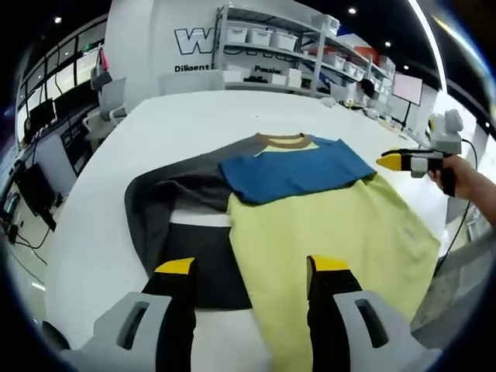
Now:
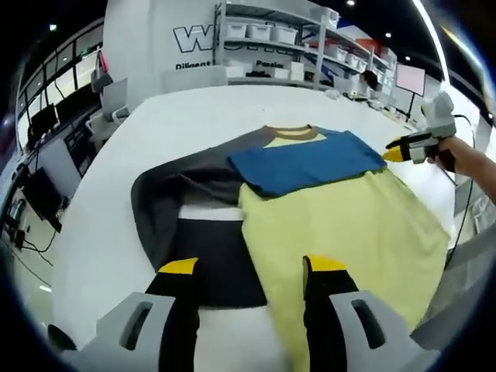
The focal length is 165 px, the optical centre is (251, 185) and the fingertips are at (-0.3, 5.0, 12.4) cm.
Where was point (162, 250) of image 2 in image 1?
[153, 253]
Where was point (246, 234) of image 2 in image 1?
[233, 240]
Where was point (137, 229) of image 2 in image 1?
[130, 231]
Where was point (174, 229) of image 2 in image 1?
[166, 233]
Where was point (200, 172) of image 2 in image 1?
[191, 178]
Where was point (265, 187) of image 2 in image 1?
[250, 194]
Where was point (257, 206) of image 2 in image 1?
[245, 213]
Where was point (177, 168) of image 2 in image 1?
[170, 173]
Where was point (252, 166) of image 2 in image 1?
[241, 173]
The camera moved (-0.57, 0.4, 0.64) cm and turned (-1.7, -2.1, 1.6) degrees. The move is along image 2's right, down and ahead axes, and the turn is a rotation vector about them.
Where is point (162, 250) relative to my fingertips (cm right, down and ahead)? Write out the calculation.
Same point in image 1: (153, 253)
Lens distortion: too large to triangulate
Depth: about 12.7 cm
Right of the camera: about -8.2 cm
Down from the camera: about 6.0 cm
Offset = (right, down, depth) - fingertips = (-8.2, 6.0, 12.7) - (-0.3, 5.0, 12.4) = (-7.9, 1.0, 0.3) cm
If I closed now, would that point be between the fingertips? no
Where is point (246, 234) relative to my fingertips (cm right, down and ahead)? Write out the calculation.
Same point in image 1: (233, 240)
Lens distortion: small
Without the rotation = (233, 240) rotated by (1.7, 2.1, -1.6) degrees = (241, 235)
Shift in x = 241 - 246 = -5 px, too small to triangulate
Depth: about 15.2 cm
Right of the camera: about -0.5 cm
Down from the camera: about 4.7 cm
Offset = (right, down, depth) - fingertips = (-0.5, 4.7, 15.2) - (-0.3, 5.0, 12.4) = (-0.2, -0.3, 2.8) cm
If I closed now, would that point be between the fingertips? no
